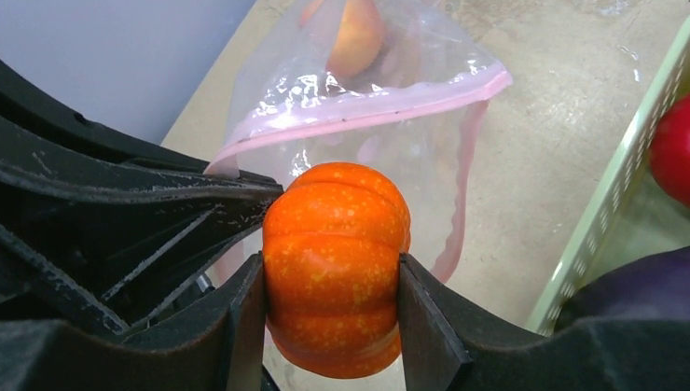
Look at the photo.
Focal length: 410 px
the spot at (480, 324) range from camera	3.1 inches.
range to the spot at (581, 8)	12.1 inches.
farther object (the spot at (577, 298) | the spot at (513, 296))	The spot at (513, 296).
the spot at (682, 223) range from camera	9.7 inches.
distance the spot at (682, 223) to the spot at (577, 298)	3.5 inches.
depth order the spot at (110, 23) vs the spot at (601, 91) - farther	The spot at (110, 23).
